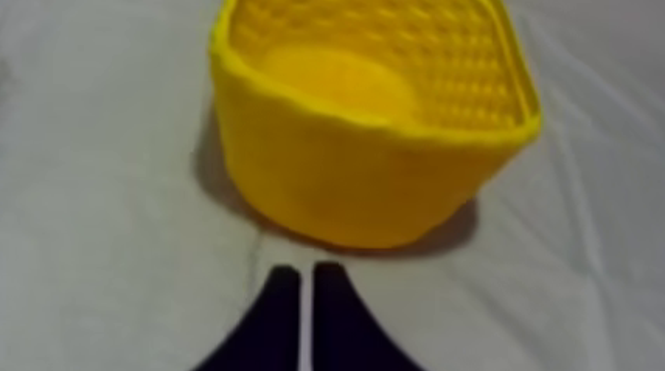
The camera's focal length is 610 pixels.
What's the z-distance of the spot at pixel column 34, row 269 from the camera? Approx. 29.0 centimetres.
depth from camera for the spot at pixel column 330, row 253 Approx. 35.1 centimetres.
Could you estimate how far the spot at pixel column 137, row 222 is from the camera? Approx. 32.9 centimetres.
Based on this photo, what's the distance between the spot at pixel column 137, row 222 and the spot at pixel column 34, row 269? Approx. 6.6 centimetres.
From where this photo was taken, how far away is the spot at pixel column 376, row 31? Approx. 46.9 centimetres.
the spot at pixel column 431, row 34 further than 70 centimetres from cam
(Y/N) N.
